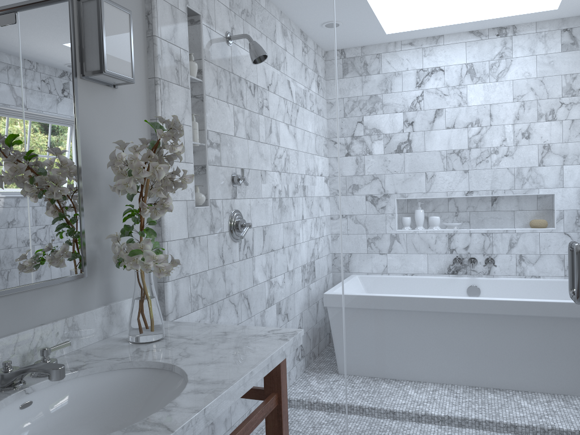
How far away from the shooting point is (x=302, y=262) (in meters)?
5.46

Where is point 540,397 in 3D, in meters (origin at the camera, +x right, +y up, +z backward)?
(2.05, -1.47, -4.11)

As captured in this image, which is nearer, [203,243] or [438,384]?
[438,384]

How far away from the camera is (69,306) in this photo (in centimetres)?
158

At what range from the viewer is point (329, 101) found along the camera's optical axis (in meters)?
6.71

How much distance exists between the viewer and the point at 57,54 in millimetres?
1521

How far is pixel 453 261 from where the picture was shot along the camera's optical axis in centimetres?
542

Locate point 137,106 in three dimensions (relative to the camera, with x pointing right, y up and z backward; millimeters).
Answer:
(-582, 422, -1916)

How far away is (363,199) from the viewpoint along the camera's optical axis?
6.08 metres

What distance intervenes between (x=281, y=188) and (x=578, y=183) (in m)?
3.16

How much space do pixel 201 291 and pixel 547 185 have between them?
3.81 m

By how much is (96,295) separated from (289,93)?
15.8 ft

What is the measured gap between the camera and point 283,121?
5.94 meters

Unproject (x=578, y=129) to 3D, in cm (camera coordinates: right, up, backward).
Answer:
(316, 97, -551)

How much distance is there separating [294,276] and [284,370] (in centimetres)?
364

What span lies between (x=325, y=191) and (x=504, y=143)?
6.96 feet

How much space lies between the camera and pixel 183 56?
18.5ft

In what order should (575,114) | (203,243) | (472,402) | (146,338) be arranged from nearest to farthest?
1. (146,338)
2. (472,402)
3. (203,243)
4. (575,114)

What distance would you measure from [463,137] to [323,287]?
94.3 inches

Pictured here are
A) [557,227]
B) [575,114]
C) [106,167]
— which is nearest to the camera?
[106,167]

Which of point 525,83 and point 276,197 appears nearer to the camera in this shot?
point 276,197

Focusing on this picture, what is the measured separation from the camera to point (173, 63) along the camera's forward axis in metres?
5.58

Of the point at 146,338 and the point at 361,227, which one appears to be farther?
the point at 361,227
